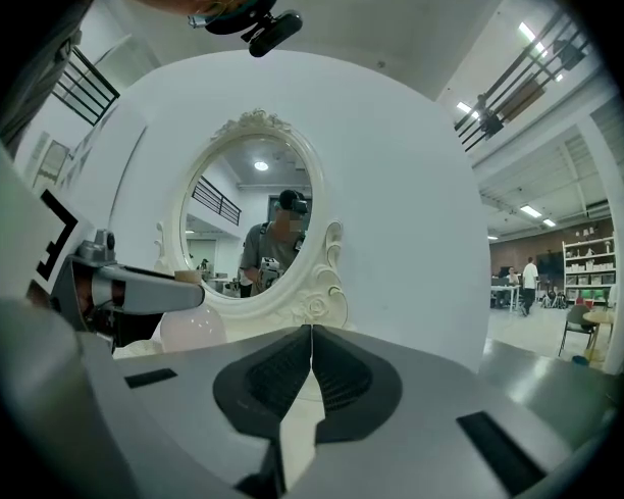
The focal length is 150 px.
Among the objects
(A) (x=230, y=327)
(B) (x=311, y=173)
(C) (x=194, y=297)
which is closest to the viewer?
(C) (x=194, y=297)

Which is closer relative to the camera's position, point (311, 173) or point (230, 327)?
point (230, 327)

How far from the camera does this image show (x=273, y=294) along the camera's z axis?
1.277ft

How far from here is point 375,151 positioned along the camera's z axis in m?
0.476

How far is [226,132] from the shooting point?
1.442ft

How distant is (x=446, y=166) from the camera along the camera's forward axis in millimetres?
507

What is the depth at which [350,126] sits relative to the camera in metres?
0.485

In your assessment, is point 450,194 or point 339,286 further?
point 450,194

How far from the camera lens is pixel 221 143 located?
0.458 metres

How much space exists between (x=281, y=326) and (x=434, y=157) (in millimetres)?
876

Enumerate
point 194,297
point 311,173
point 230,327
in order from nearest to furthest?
point 194,297, point 230,327, point 311,173

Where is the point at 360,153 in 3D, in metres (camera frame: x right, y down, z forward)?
(0.167, -0.331, 0.468)

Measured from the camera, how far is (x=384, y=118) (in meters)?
0.511

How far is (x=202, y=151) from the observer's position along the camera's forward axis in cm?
43.4

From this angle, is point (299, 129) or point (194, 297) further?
point (299, 129)

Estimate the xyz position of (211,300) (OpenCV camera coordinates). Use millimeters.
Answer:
(-283, 144, 379)

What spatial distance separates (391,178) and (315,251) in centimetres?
36.6

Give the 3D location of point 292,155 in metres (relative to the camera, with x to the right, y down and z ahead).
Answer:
(-0.068, -0.321, 0.477)

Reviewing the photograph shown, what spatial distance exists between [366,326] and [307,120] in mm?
715

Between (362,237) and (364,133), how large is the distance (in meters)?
0.414

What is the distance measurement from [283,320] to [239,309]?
12.6cm

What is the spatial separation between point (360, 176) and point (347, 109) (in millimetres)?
347

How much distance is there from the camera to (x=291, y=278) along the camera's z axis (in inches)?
15.57
